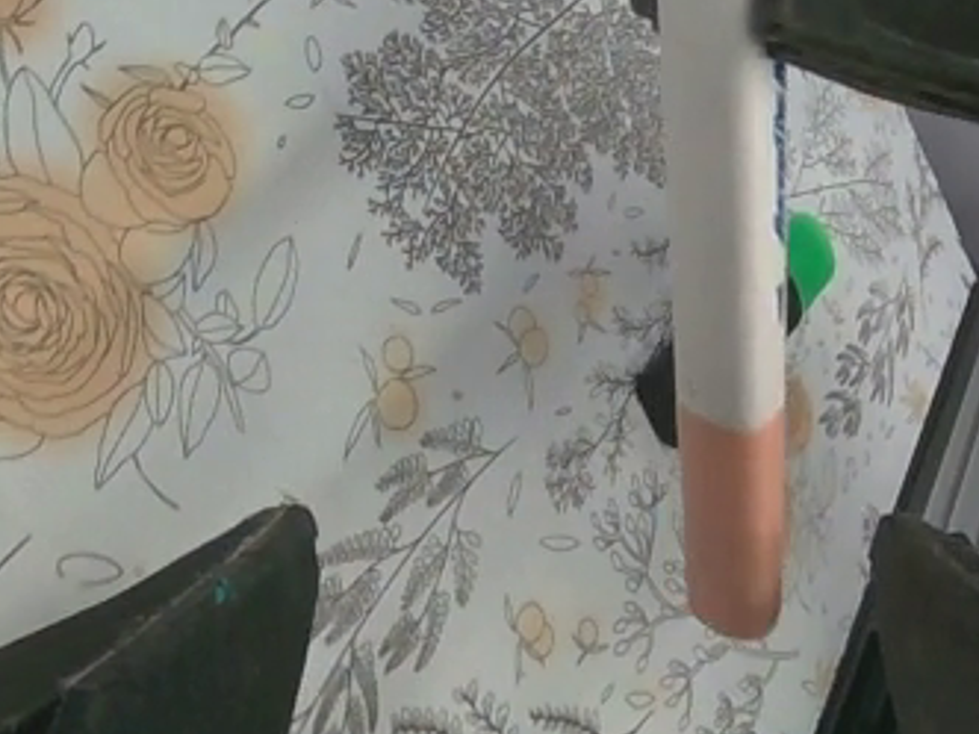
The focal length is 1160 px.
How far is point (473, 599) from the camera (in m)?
0.251
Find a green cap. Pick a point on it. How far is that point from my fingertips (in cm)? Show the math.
Where the fingertips would meet: pixel (591, 540), depth ≈ 14.9 cm
Green cap: pixel (812, 249), depth ≈ 37.1 cm
Ahead = object depth − fingertip depth = 37.1 − 14.9 = 22.2 cm
Right of the fingertips ≈ 6.9 cm
Down from the fingertips ≈ -6.6 cm
Total distance = √(ahead² + right² + down²) = √(22.2² + 6.9² + (-6.6)²) = 24.2 cm
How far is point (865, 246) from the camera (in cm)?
44.1
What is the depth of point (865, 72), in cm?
11.9
